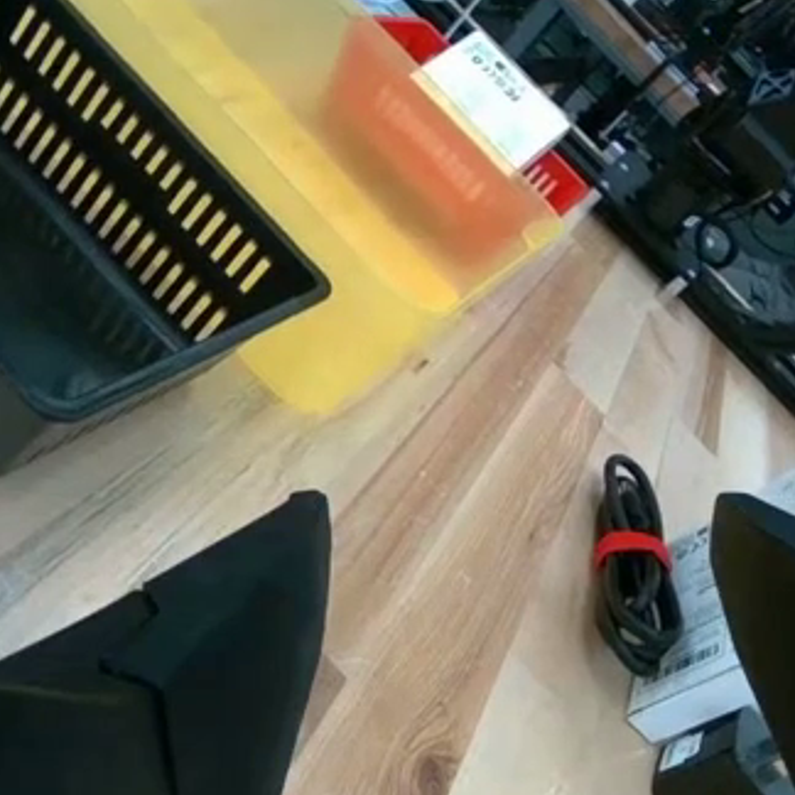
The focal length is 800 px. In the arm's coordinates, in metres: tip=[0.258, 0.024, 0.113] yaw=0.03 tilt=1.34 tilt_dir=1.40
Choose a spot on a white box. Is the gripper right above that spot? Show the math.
White box: pixel (700, 688)
Going straight down, the gripper lands: below the image
Error right in the image ≈ 0.176 m
Error up in the image ≈ 0.089 m
Image right, in the arm's axes = (cos(yaw), sin(yaw)) = (cos(0.03), sin(0.03)) = (1.000, 0.030)
Image up, in the arm's axes = (-sin(yaw), cos(yaw)) = (-0.030, 1.000)
Move = error right * image right + error up * image up = 0.176 * (1.000, 0.030) + 0.089 * (-0.030, 1.000) = (0.173, 0.094) m
Target = tip + move = (0.258, 0.024) + (0.173, 0.094) = (0.431, 0.118) m
Distance to move = sqrt(0.173^2 + 0.094^2) = 0.197 m
Lined up (within 0.02 m)? 0.197 >= 0.02, so no
